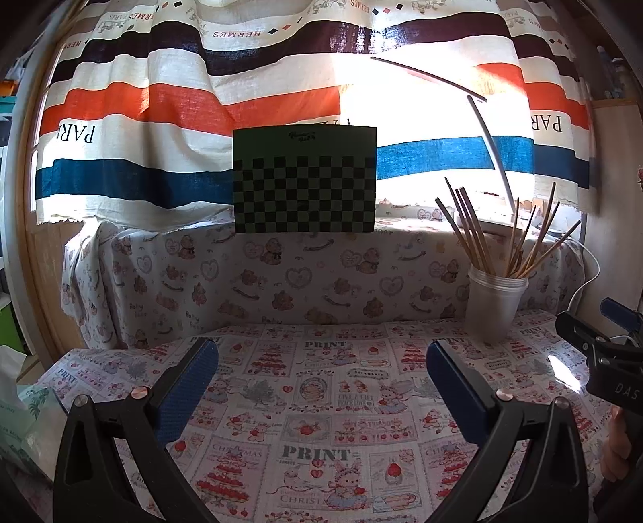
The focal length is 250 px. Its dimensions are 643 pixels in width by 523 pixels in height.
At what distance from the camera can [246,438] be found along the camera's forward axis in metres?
0.167

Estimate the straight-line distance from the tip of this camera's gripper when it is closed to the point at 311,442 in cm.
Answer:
11.5

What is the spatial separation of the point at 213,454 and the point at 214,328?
22.8 cm

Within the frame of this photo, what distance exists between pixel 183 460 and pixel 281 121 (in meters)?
0.444

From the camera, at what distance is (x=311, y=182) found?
276 mm

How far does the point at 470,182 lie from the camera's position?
396 millimetres

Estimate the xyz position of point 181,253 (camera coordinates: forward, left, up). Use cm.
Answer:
(32.5, 20.5, 2.3)

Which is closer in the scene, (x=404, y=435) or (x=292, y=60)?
(x=404, y=435)

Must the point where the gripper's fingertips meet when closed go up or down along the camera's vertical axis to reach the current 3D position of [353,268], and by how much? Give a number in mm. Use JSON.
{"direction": "up", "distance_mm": 35}

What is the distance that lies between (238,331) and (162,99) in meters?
0.370

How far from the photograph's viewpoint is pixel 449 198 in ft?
1.375

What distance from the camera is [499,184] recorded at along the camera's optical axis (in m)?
0.326

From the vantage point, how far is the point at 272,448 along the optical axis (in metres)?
0.159

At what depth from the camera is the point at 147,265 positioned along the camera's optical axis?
1.090ft

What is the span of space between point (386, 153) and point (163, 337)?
527 millimetres

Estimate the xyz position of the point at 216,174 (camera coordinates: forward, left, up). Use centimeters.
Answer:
(33.5, 15.9, 14.4)

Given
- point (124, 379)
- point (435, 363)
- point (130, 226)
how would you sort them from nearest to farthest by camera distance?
point (435, 363) → point (124, 379) → point (130, 226)

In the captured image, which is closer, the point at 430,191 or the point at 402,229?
the point at 402,229

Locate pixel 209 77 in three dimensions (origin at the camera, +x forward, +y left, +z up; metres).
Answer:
(0.277, 0.177, 0.305)

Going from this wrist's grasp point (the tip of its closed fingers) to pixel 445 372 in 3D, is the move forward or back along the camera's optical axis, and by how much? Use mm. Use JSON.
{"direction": "back", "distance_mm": 47}

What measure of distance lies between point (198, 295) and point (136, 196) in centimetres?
18.6

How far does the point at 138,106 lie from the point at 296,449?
1.668ft

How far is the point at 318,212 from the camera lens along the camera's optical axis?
0.949 feet

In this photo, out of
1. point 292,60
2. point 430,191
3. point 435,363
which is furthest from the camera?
point 430,191

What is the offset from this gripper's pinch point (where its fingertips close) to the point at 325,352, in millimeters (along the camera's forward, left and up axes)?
(165, -7, -70)

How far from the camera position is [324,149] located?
262 millimetres

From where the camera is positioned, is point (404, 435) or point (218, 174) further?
point (218, 174)
